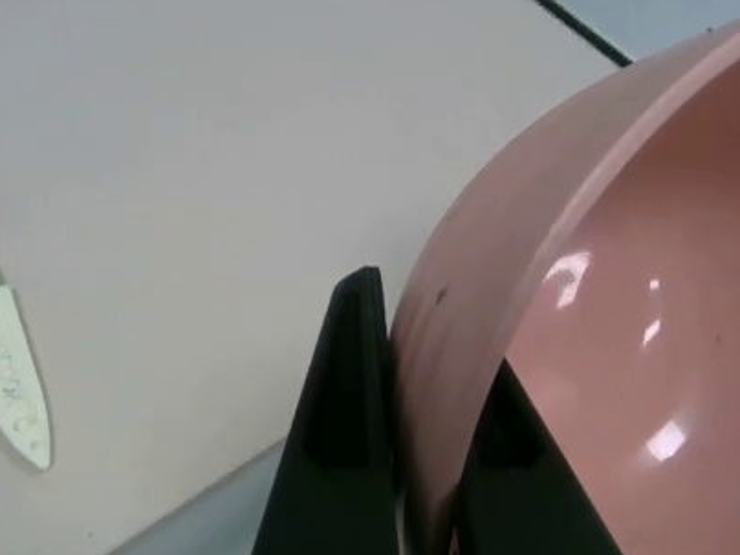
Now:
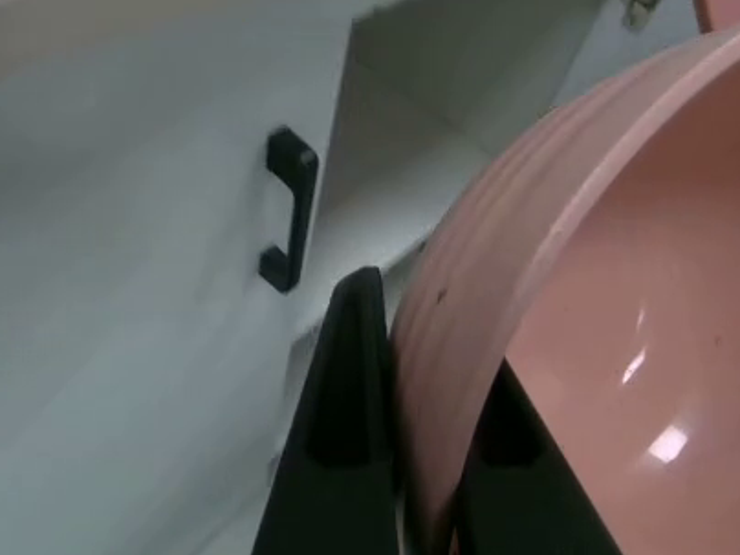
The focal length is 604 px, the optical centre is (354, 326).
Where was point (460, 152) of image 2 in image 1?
hidden
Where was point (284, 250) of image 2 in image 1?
hidden
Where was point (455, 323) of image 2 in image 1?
on the gripper
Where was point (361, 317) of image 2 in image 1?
on the gripper
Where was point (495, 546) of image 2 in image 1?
on the gripper
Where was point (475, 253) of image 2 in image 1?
on the gripper
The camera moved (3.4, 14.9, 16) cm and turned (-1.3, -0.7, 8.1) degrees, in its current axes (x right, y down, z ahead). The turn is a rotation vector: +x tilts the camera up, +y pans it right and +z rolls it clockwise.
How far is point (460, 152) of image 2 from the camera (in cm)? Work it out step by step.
Match in image 1: hidden, so can't triangulate
Depth ≈ 69.5 cm
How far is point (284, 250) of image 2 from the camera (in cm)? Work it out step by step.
Match in image 1: hidden, so can't triangulate
Depth ≈ 34.2 cm
